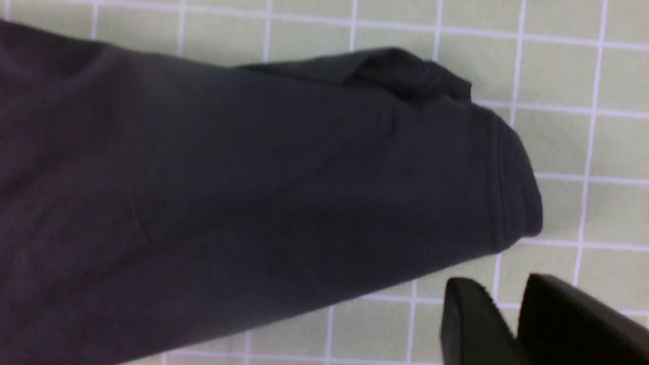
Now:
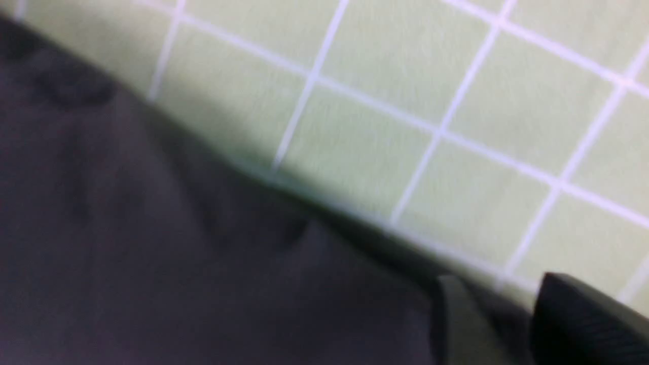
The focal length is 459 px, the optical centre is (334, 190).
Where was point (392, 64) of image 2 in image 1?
out of view
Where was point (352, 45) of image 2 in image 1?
out of view
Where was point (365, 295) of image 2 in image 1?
out of view
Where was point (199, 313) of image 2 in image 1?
out of view
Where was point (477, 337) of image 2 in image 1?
on the gripper
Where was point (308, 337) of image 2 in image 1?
out of view
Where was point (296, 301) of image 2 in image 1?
out of view
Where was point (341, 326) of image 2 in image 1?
out of view
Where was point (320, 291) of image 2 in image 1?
out of view
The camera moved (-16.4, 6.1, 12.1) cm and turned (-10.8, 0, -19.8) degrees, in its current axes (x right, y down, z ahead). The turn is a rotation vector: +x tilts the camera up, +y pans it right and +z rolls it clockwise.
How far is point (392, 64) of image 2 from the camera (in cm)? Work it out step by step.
In image 1: out of view, so can't triangulate
Depth ≈ 15.5 cm
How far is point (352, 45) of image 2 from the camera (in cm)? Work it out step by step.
In image 1: out of view, so can't triangulate
Depth ≈ 15.4 cm
